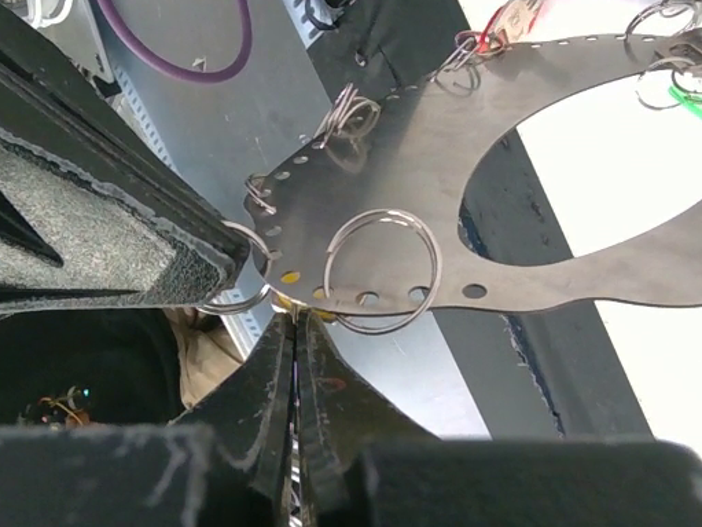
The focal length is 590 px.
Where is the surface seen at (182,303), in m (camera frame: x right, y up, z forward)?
(-0.038, -0.009, 0.129)

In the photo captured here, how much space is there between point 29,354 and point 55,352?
0.133 feet

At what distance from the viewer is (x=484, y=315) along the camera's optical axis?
0.372m

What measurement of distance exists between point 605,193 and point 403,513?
26.6 cm

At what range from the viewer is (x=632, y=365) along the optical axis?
30.4 cm

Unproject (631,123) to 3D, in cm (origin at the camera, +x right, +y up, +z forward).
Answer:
(11.2, 5.6, 24.6)

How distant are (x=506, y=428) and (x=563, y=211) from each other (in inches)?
7.08

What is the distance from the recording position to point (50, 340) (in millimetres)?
933

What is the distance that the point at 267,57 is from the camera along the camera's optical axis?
414 mm

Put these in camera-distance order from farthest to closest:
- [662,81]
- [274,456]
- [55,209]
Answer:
[662,81], [55,209], [274,456]

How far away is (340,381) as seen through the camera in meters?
0.097

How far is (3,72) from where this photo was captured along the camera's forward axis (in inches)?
4.40

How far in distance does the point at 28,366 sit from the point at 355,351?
645 millimetres

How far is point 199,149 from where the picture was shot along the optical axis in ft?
1.890

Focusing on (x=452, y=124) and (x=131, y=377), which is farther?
(x=131, y=377)

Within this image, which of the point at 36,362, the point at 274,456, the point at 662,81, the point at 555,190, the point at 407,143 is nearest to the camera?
the point at 274,456

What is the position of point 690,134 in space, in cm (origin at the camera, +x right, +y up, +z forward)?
(12.6, 4.9, 23.1)

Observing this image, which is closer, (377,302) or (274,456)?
(274,456)

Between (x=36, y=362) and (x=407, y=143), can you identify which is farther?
(x=36, y=362)

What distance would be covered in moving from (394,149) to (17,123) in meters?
0.102

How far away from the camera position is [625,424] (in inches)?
12.90

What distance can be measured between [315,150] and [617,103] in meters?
0.141

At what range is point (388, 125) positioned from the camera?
0.597 ft
